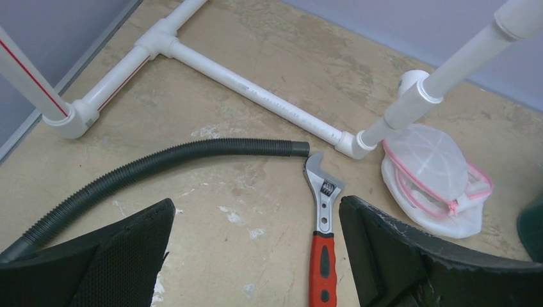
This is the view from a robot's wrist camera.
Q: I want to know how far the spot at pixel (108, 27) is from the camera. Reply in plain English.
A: The estimated depth of the spot at pixel (108, 27) from the camera is 451 mm.
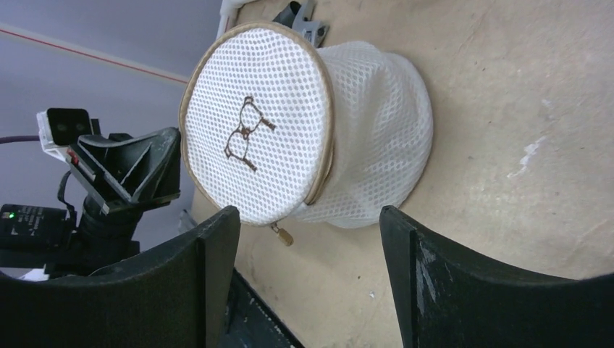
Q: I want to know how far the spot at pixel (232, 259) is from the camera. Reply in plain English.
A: The estimated depth of the spot at pixel (232, 259) from the camera is 134 mm.
